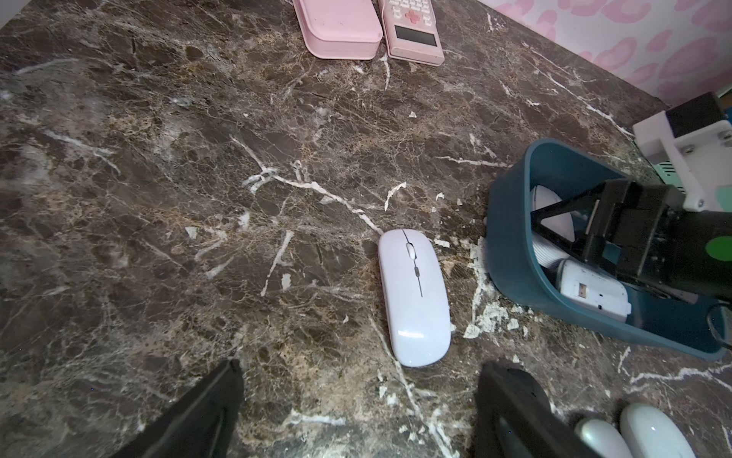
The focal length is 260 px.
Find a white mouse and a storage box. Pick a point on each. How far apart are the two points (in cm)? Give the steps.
White mouse: pixel (415, 294), depth ≈ 21.4 cm
Storage box: pixel (339, 24), depth ≈ 28.1 cm
Difference in the image plane ≈ 27.0 cm
Depth difference = 28.1 - 21.4 = 6.7 cm
Straight-line distance = sqrt(difference in the image plane^2 + depth difference^2) = sqrt(27.0^2 + 6.7^2) = 27.8 cm
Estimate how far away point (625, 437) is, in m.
0.250
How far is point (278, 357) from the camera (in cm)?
19.5
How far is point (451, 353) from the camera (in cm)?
23.3
